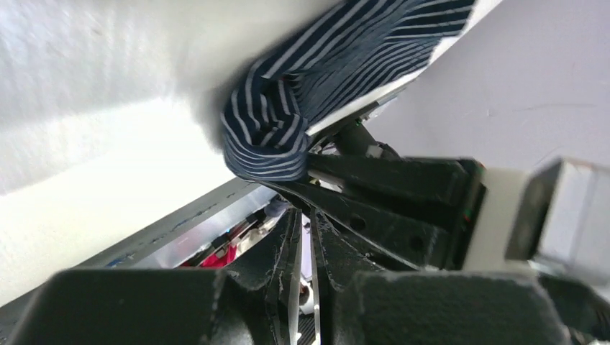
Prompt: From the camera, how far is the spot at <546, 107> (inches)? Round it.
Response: Approximately 24 in

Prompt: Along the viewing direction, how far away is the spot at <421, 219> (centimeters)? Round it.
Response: Approximately 17 cm

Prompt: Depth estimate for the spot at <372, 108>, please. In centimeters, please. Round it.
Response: Approximately 56 cm

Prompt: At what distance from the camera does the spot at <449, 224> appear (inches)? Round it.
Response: Approximately 6 in

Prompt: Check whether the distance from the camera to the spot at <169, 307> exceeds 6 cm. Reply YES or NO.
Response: NO

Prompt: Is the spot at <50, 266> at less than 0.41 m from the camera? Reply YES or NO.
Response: YES

